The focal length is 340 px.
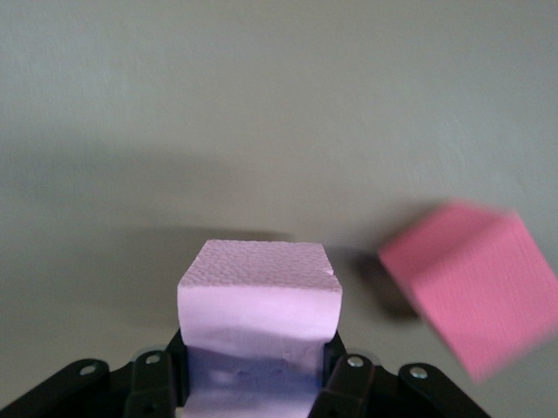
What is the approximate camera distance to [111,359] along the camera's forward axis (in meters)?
0.225

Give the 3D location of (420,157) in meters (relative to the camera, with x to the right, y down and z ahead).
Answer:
(0.084, -0.034, 0.205)

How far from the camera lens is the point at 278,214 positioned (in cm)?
20.9

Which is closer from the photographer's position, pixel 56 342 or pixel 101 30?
pixel 101 30

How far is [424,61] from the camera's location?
0.642 feet

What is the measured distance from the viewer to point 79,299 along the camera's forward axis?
21.7cm

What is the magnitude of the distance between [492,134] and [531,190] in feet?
0.145

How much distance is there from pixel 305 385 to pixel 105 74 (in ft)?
0.643

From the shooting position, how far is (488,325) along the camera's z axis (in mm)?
157

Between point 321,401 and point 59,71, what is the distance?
21.9cm

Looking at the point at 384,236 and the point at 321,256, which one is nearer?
the point at 321,256

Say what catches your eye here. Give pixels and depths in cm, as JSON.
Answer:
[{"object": "pale pink block", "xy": [258, 300], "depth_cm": 12.0}]

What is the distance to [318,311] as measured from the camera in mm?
122

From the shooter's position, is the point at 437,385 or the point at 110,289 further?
the point at 110,289

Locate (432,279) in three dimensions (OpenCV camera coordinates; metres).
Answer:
(0.069, 0.030, 0.154)

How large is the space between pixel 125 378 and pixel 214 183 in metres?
0.121

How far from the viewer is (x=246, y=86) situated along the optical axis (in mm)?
197

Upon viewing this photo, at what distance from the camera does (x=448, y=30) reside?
7.59 inches
